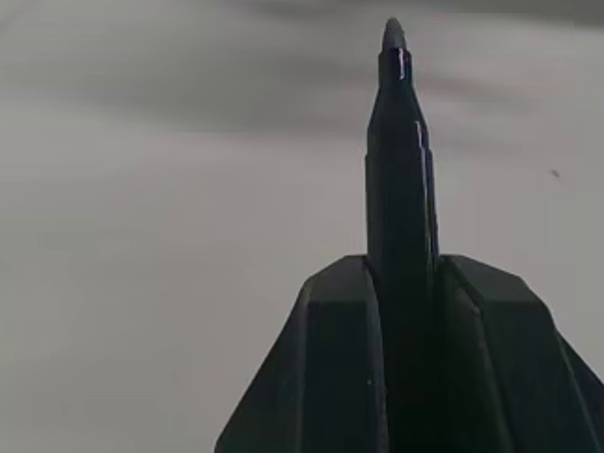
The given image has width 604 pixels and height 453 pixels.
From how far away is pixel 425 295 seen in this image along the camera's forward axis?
0.086 meters

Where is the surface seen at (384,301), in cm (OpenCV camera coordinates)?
(1.0, 0.9, 8.6)

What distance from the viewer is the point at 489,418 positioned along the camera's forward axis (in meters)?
0.064

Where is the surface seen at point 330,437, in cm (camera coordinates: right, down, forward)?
(0.2, 1.8, 6.1)

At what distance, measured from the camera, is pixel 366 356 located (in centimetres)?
6.9

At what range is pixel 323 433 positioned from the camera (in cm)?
6.2

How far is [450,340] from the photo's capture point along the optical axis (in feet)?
0.262

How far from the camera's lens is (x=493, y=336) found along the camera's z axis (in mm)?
70

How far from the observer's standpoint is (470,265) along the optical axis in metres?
0.086

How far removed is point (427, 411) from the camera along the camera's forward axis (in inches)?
3.09

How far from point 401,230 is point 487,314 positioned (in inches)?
0.83

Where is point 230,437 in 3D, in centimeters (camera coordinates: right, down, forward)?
(-0.6, 1.9, 6.7)

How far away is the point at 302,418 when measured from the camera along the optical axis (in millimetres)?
64
